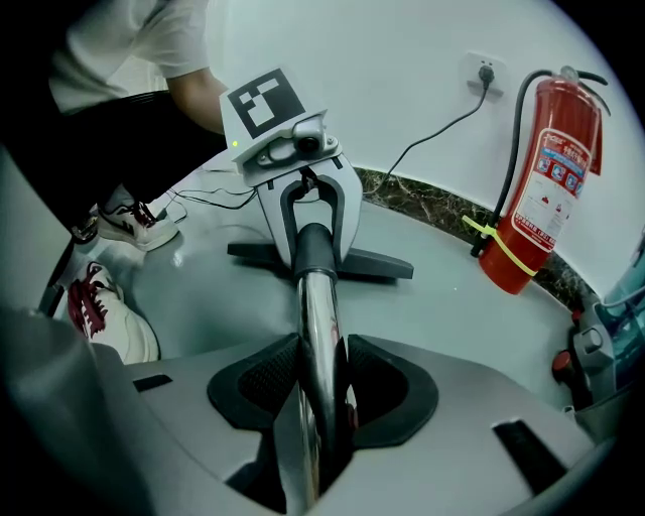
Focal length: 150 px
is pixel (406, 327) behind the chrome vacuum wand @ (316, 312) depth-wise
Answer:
Yes
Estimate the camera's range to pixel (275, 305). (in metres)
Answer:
0.194 m
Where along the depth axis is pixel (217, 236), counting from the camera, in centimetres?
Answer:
31.4 cm
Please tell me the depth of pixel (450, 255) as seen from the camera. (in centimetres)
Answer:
28.2 cm
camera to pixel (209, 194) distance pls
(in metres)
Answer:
0.564 m
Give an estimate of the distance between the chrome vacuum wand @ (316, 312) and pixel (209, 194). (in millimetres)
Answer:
770 mm
